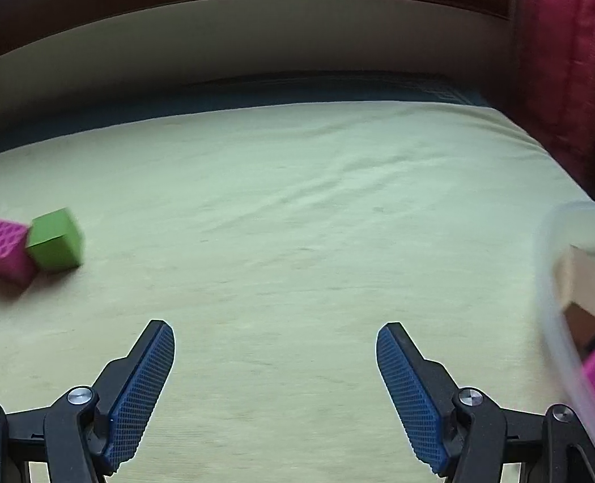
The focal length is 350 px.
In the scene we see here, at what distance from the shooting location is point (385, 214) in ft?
0.780

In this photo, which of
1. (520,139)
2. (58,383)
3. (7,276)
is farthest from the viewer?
(520,139)

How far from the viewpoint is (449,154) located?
11.67 inches

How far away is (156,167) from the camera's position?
272mm

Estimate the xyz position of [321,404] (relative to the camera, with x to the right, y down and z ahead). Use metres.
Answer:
(0.012, 0.075, 0.147)

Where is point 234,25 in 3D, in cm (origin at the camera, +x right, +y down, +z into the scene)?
(-7.5, -27.2, 37.1)

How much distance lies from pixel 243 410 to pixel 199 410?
0.067 ft

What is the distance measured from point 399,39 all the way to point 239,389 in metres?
0.485

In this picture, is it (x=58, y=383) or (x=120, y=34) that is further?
(x=120, y=34)

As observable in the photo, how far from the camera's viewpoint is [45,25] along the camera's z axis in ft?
0.954

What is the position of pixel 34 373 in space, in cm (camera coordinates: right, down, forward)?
(-14.3, 7.5, 14.1)

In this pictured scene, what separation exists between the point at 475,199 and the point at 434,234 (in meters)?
0.066

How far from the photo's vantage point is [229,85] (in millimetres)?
398

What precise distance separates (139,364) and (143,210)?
177 millimetres

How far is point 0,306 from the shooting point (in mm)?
168

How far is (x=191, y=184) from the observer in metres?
0.256

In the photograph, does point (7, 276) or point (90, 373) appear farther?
point (7, 276)

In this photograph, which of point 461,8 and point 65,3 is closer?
point 65,3

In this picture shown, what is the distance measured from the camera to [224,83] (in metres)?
0.401

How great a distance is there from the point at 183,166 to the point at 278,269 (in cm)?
13.4

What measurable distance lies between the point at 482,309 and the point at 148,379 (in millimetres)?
180

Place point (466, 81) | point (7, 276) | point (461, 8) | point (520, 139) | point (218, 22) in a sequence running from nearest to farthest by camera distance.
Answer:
point (7, 276) → point (520, 139) → point (218, 22) → point (461, 8) → point (466, 81)

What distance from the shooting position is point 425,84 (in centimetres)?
43.1
